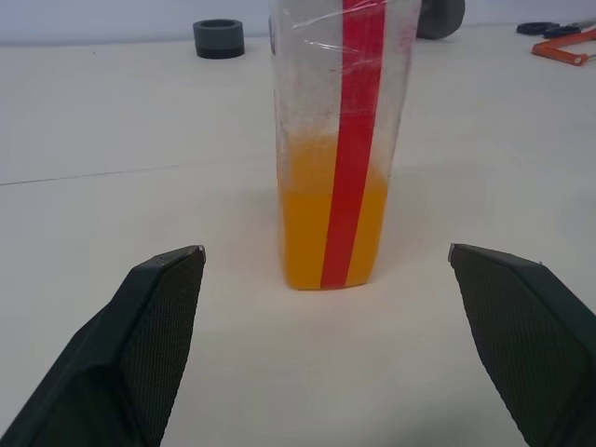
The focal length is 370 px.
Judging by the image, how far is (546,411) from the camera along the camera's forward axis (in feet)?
0.215

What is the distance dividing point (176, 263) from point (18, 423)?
39 millimetres

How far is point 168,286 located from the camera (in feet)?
0.251

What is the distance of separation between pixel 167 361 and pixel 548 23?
75.3cm

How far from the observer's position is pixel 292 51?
11.9cm

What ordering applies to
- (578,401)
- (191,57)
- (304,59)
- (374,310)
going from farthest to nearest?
(191,57), (374,310), (304,59), (578,401)

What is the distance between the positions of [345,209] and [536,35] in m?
0.622

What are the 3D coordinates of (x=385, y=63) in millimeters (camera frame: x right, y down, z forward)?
(29, -54, 120)

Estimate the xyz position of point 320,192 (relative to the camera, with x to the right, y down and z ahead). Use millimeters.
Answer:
(9, -14, 144)

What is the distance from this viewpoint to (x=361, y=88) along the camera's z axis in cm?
12.3

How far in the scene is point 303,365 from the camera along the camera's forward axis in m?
0.143

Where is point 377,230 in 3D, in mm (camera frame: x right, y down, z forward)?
(34, 1, 158)

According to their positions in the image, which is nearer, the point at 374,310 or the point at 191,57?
the point at 374,310

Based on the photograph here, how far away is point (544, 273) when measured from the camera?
0.243ft

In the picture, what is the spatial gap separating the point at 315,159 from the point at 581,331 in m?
0.096

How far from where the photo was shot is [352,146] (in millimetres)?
134

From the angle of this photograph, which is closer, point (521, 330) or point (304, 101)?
point (521, 330)

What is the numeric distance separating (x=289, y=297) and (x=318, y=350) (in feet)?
0.103

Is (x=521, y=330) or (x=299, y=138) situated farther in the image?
(x=299, y=138)

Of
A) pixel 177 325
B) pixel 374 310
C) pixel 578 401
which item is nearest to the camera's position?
pixel 578 401

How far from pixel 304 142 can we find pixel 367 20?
44mm

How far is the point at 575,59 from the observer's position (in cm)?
44.7

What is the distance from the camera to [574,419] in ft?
0.198
